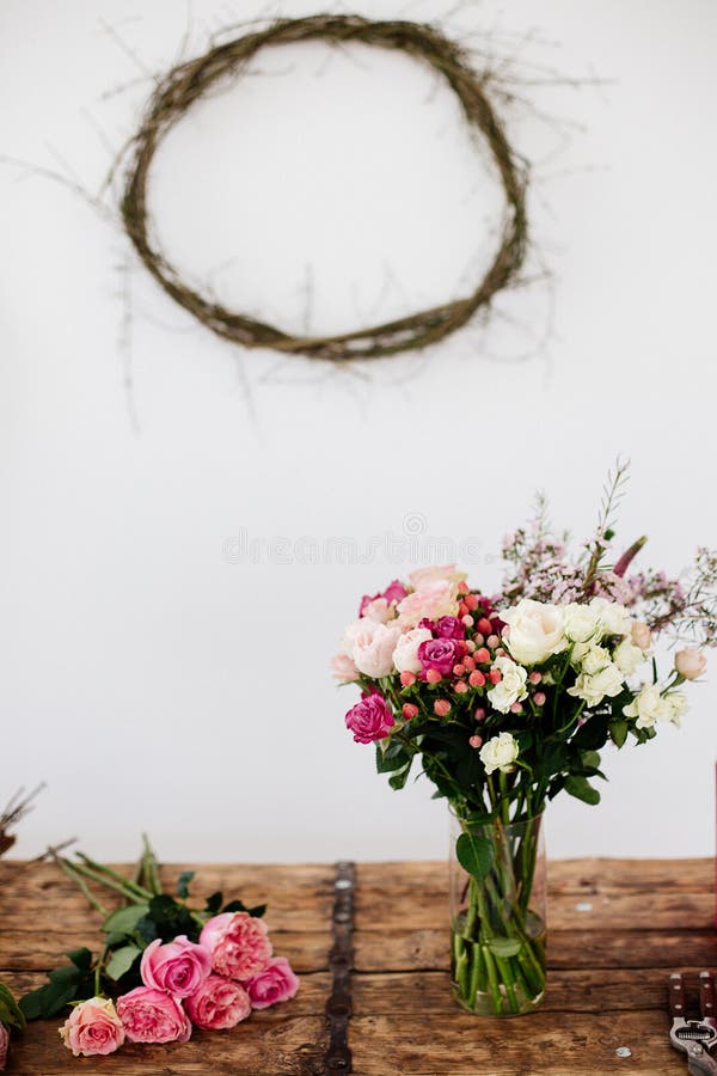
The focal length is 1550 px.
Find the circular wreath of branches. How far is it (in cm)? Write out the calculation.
Position in the image: (336, 32)
Opposite edges: (135, 151), (526, 222)
Size in pixels = √((526 - 135)² + (222 - 151)²) = 397 px
Actual size ≈ 62.0 cm
Depth = focal length × actual size / size in pixels = 1550 × 62.0 / 397 = 242.1 cm
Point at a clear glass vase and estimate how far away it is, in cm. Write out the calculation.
Position in the image: (498, 916)
Opposite edges: (496, 823), (498, 1014)
Size in pixels = √((498 - 496)² + (1014 - 823)²) = 191 px
Actual size ≈ 24.0 cm
Depth = focal length × actual size / size in pixels = 1550 × 24.0 / 191 = 194.8 cm
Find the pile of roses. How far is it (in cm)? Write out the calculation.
Position in the image: (187, 989)
Opposite edges: (65, 1041), (282, 958)
Size in pixels = √((282 - 65)² + (1041 - 958)²) = 232 px
Actual size ≈ 29.1 cm
Depth = focal length × actual size / size in pixels = 1550 × 29.1 / 232 = 194.4 cm
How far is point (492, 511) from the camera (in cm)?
257.3
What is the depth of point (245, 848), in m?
2.71
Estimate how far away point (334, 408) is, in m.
2.54
